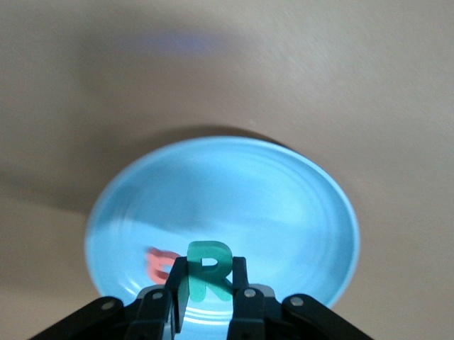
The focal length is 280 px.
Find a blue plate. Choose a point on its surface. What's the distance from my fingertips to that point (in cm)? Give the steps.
Where the fingertips would meet: pixel (210, 270), depth ≈ 16.4 cm
Blue plate: pixel (248, 194), depth ≈ 20.1 cm
Ahead = object depth - fingertip depth = 20.1 - 16.4 = 3.7 cm
Right of the fingertips ≈ 2.5 cm
Down from the fingertips ≈ -4.3 cm
Distance = √(ahead² + right² + down²) = √(3.7² + 2.5² + (-4.3)²) = 6.2 cm
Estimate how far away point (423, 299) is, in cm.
25.6
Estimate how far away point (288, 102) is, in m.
0.176
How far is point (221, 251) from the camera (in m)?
0.144
